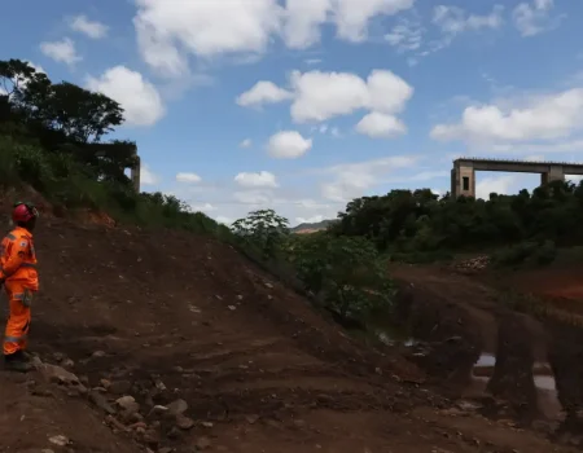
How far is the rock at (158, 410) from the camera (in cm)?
530.5
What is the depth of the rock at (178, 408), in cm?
551.6
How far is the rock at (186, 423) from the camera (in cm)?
523.8
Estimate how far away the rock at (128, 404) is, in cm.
517.6
